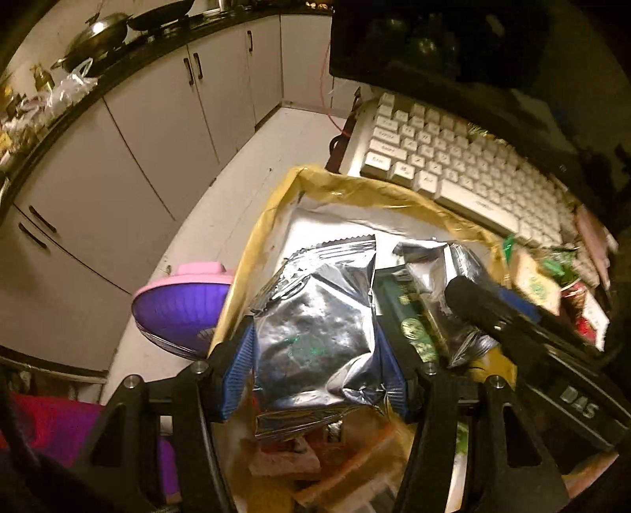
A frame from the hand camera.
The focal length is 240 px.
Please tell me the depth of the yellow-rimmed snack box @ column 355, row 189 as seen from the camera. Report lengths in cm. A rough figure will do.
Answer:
About 16 centimeters.
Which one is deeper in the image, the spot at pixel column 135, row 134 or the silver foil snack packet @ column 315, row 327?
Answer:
The spot at pixel column 135, row 134 is the more distant one.
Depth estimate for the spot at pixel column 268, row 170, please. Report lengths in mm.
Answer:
I'd say 1139 millimeters.
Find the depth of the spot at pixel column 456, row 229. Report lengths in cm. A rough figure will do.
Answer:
17 centimeters, roughly.
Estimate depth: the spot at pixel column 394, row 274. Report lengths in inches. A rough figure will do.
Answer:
About 6 inches from the camera.
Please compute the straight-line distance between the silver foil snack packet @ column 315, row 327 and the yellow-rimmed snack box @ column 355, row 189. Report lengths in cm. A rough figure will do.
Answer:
10 centimeters or so.
